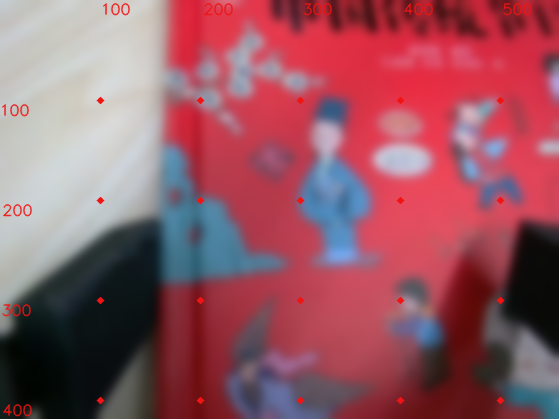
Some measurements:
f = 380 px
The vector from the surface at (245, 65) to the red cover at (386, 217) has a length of 5.6 centimeters.
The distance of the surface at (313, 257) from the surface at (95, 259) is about 4.4 centimeters.
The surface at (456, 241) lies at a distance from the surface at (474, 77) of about 5.2 centimeters.
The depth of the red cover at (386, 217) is 9.1 centimeters.
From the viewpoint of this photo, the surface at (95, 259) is 6.8 centimeters away.
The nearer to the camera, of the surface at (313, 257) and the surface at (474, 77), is the surface at (313, 257).
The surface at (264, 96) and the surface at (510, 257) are 7.5 centimeters apart.
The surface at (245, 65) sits 10.5 centimeters from the camera.
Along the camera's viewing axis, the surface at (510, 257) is 8.9 centimeters out.
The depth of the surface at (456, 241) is 9.0 centimeters.
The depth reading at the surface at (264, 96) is 10.2 centimeters.
